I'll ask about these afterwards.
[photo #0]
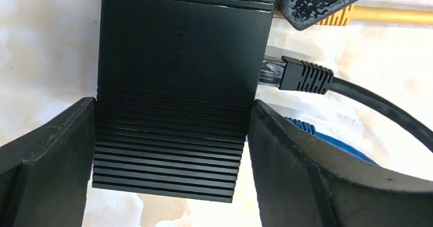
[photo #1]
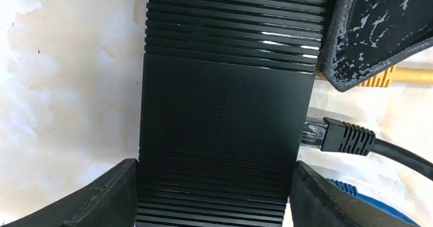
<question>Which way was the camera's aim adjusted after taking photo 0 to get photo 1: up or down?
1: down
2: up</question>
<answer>2</answer>
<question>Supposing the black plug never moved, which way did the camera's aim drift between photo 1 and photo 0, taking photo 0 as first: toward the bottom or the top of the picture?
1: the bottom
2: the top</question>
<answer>2</answer>
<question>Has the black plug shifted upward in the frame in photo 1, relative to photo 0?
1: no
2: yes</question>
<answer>1</answer>
